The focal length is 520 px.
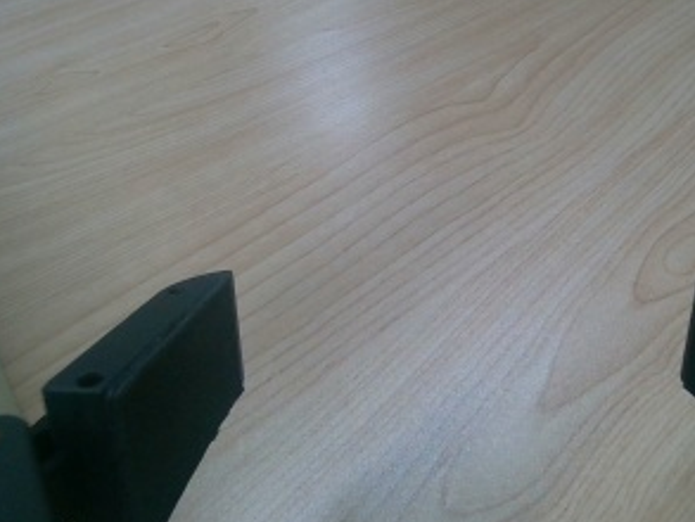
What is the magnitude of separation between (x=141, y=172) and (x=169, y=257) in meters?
0.055

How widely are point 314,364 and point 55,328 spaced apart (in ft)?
0.310

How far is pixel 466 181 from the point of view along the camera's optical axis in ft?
0.713

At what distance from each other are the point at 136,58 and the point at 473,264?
228 mm

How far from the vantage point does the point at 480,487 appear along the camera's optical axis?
0.471 feet

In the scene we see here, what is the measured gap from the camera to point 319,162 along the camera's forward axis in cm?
23.4

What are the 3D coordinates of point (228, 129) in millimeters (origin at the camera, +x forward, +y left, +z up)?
(254, 56, 63)

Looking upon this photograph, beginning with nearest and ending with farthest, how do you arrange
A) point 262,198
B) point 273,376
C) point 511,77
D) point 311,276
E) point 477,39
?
point 273,376 < point 311,276 < point 262,198 < point 511,77 < point 477,39

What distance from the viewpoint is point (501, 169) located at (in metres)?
0.220

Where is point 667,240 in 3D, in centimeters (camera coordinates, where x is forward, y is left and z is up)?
(18.7, -12.5, 0.8)

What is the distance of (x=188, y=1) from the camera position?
338 mm

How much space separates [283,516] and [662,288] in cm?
14.9

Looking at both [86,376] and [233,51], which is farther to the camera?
[233,51]

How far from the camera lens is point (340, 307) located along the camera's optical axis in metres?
0.186

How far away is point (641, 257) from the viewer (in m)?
0.184

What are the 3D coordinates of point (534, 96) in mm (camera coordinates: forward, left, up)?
(249, -94, 83)

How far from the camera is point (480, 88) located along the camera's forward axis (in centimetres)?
25.5

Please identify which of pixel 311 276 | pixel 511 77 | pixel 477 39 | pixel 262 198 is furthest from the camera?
pixel 477 39

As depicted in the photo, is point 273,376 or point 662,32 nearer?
point 273,376

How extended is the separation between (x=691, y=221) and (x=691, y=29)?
0.505 ft

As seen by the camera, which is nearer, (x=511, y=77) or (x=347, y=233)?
(x=347, y=233)

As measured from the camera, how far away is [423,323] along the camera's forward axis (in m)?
0.178

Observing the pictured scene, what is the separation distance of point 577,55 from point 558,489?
227 mm
